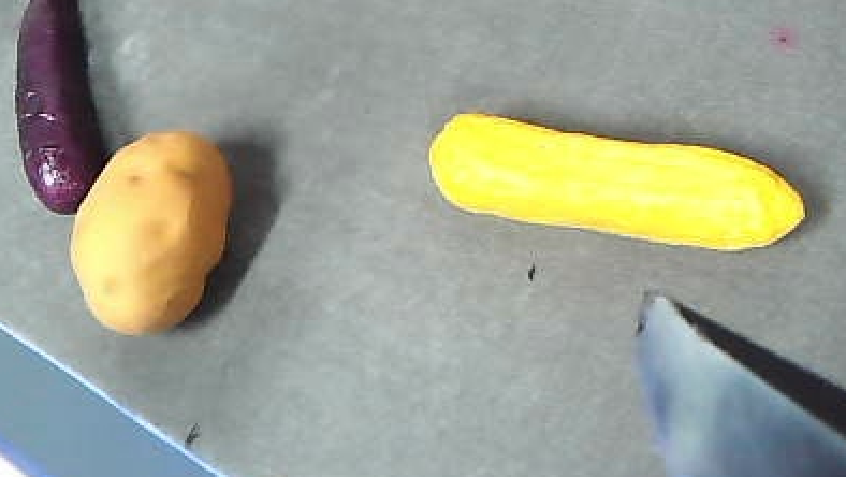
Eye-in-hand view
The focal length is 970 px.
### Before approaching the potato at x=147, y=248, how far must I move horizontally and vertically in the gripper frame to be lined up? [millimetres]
66 to the left, 123 down

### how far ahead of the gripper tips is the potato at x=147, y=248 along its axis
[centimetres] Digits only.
25

